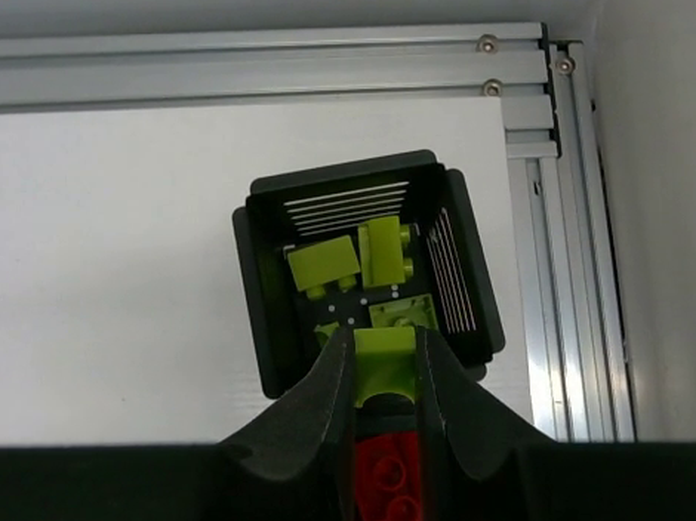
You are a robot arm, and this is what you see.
Switching sharp focus from the lime yellow-green lego near (382,350) to the red lego near (385,461), should the focus distance move nearer or farther? Answer: farther
If y counts upward from the bottom of the image, does min(y of the lime yellow-green lego near (382,350), y of the red lego near (385,461)) equal the y of the lime yellow-green lego near (382,350)? Answer: no
Is it false that the lime yellow-green lego near (382,350) is closer to the camera than the red lego near (385,461)? Answer: no
